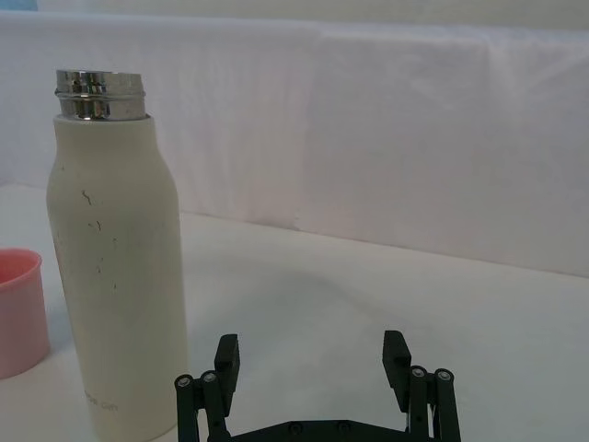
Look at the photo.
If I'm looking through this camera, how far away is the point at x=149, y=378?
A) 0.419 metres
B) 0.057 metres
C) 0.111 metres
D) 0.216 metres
D)
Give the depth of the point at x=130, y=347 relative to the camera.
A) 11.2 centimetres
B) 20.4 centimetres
B)
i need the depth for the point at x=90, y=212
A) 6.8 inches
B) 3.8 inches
A)
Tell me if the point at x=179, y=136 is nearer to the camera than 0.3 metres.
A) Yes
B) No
B)
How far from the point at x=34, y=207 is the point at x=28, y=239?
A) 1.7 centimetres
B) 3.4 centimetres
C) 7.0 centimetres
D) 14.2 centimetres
D)
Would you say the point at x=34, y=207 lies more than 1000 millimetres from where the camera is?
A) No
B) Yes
A)
